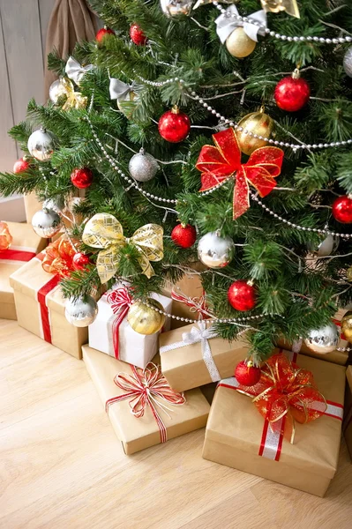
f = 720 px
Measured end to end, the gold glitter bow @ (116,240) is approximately 0.15m.
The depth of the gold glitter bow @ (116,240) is 1.36m.
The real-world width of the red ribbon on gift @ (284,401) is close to 0.15m.
